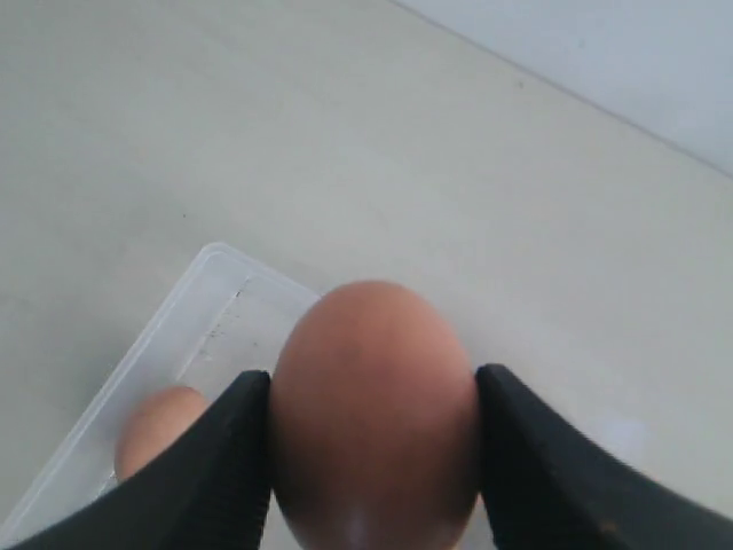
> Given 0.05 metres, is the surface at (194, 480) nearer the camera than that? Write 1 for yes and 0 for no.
0
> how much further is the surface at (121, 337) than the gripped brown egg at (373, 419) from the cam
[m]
The depth gap between the gripped brown egg at (373, 419) and the farther surface at (121, 337) is 0.26 metres.
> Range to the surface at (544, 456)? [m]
Relative to the camera, the surface at (544, 456) sits at a depth of 0.08 metres.
